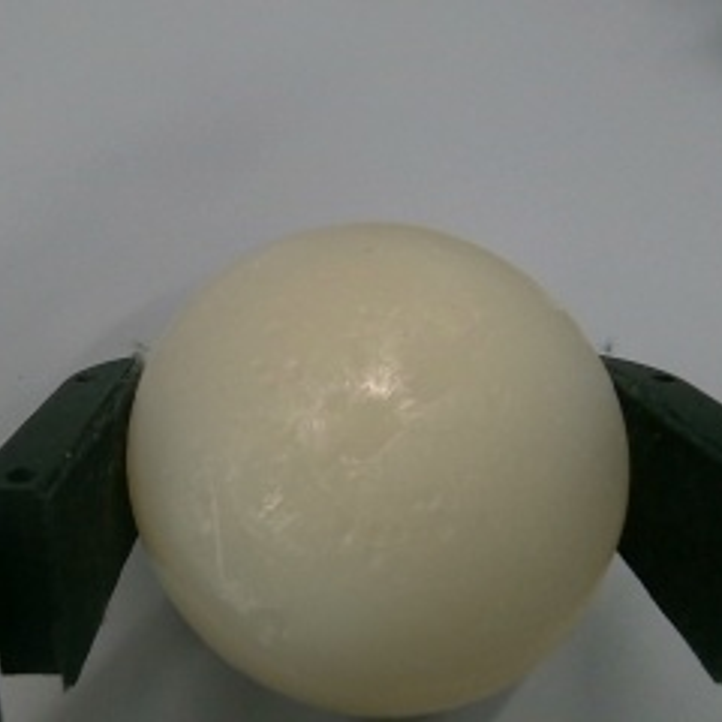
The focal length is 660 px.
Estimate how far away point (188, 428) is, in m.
0.075
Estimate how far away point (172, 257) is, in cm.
13.6
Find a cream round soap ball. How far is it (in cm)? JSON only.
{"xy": [377, 464], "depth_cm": 6.9}
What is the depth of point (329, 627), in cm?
6.6
